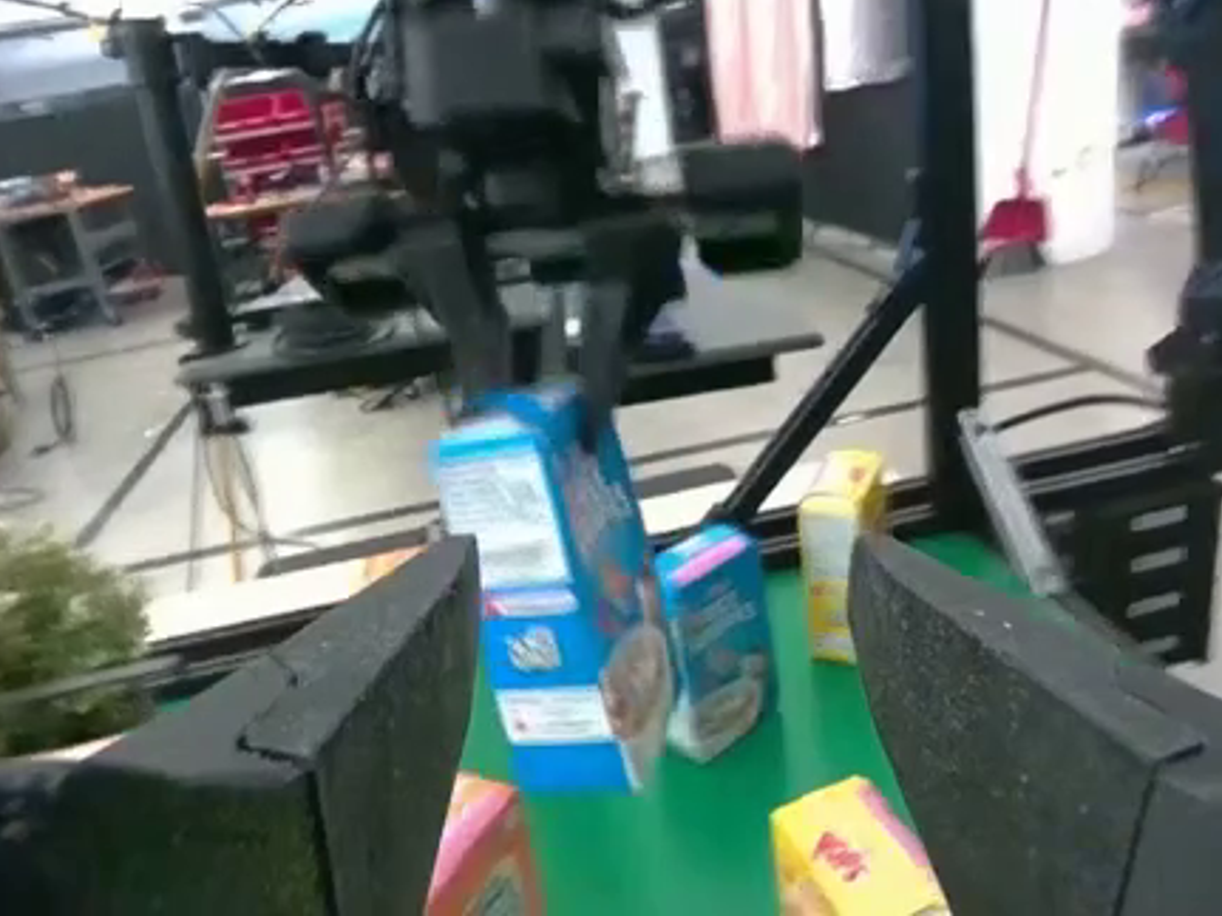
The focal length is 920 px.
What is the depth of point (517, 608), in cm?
28.5
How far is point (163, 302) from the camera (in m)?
5.435
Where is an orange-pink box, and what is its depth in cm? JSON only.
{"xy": [497, 849], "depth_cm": 37.3}
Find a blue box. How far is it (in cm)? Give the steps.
Position in the image: (534, 494)
Edge pixels: (509, 392), (615, 787)
Size in the image = sqrt((615 - 509)**2 + (787 - 392)**2) = 409 px
Real size ~ 13.0 cm
Depth = focal length * real size / size in the image = 920 * 13.0 / 409 = 29.2 cm
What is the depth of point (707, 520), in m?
0.739
